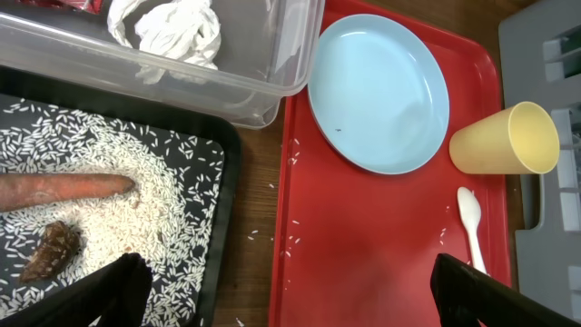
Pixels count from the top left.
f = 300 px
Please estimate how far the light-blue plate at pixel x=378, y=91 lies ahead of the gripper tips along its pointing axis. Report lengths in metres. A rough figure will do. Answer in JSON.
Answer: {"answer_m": 0.28}
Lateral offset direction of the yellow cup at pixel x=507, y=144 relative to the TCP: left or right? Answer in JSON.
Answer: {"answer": "right"}
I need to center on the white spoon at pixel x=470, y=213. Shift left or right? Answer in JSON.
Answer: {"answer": "right"}
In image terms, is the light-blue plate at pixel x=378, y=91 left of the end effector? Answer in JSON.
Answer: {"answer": false}
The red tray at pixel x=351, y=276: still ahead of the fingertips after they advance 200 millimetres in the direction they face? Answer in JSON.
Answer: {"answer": false}
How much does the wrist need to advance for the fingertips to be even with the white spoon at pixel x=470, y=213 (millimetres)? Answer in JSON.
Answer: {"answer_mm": 223}
